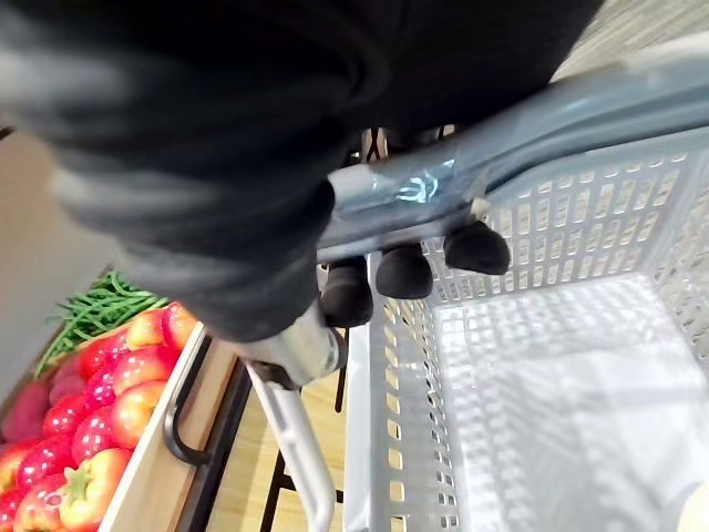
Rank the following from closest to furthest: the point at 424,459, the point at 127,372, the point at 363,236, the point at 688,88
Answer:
the point at 688,88 < the point at 363,236 < the point at 424,459 < the point at 127,372

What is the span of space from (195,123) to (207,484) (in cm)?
37.2

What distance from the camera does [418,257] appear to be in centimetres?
12.3

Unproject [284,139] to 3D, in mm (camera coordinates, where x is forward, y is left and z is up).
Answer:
(49, 9, 20)

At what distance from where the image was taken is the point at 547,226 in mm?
267

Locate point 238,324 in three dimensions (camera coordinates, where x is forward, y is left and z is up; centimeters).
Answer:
(7.1, 2.3, -1.0)

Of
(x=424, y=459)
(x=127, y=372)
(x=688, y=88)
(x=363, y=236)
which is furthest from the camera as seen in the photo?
(x=127, y=372)

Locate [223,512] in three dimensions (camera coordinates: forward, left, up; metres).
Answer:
(0.323, 0.118, -0.225)

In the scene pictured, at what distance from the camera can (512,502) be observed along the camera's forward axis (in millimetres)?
265

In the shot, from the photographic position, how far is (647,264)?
0.945 ft

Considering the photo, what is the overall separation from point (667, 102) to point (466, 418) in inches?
11.27

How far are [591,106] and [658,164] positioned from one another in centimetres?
21.2

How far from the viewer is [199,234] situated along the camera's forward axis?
2.09 inches

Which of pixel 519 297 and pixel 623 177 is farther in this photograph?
pixel 519 297

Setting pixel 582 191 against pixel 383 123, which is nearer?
pixel 383 123

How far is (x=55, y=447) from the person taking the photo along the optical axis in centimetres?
31.6

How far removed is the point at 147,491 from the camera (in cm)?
28.1

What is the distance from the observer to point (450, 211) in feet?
0.330

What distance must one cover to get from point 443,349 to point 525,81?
11.59 inches

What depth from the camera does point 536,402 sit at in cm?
29.9

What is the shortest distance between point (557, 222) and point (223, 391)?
0.363m

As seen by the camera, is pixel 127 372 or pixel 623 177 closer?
pixel 623 177

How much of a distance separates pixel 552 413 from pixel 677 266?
154mm
